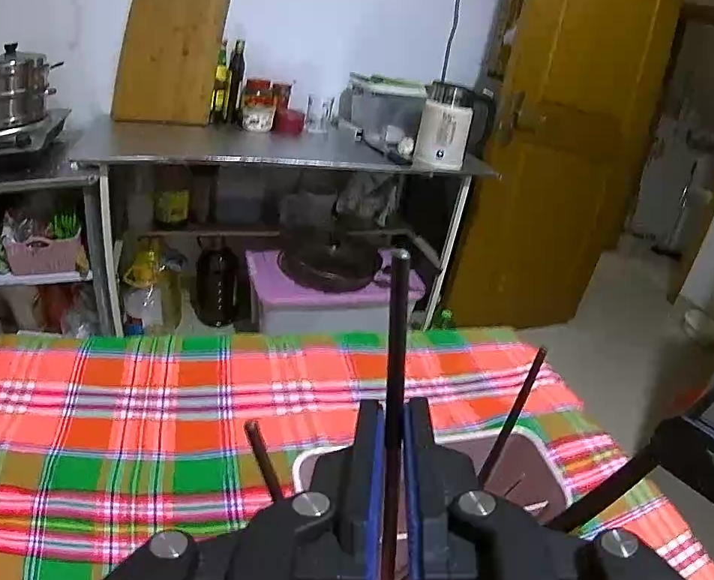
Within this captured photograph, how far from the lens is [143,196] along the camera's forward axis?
129.6 centimetres

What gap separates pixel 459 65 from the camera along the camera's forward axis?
61.60 inches

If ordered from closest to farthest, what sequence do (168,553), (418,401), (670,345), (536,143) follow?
1. (168,553)
2. (418,401)
3. (536,143)
4. (670,345)

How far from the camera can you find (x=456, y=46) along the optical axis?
151.6 cm

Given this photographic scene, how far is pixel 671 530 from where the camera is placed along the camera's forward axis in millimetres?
330

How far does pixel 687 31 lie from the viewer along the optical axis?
7.566ft

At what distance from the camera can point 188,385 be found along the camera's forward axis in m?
0.443

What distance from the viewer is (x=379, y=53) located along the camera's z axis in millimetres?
1446

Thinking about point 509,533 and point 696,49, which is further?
point 696,49

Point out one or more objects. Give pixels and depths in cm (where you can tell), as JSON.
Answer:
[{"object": "dark chopstick", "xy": [397, 318]}, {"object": "kettle", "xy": [445, 125], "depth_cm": 119.3}, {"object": "yellow door", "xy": [577, 93], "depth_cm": 137.3}, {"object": "cutting board", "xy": [171, 54], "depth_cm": 118.2}, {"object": "steel counter", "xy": [277, 148], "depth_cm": 116.9}]

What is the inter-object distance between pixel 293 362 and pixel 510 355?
0.927 feet

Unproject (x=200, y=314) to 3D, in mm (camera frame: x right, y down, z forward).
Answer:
(-576, 90, 1633)

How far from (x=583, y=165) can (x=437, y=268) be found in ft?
2.366

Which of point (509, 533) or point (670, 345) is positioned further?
point (670, 345)

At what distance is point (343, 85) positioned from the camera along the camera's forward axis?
1468mm

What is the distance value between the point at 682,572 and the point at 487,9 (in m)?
1.780

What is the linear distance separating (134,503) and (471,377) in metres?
0.388

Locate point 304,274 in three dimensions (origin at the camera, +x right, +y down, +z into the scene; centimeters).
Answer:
(-15.5, -4.4, 136.4)
